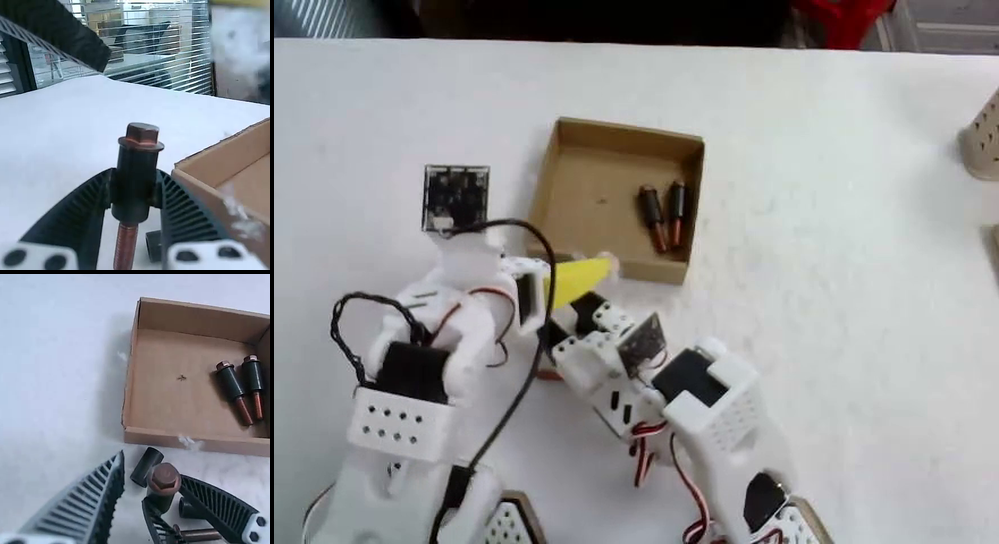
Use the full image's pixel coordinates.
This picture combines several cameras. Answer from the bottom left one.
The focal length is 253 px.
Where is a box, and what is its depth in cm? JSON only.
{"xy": [206, 440], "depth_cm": 22.8}
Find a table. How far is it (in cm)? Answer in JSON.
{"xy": [26, 386], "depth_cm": 27.8}
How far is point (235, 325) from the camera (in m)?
0.30
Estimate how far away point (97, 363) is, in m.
0.30
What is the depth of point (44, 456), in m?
0.25
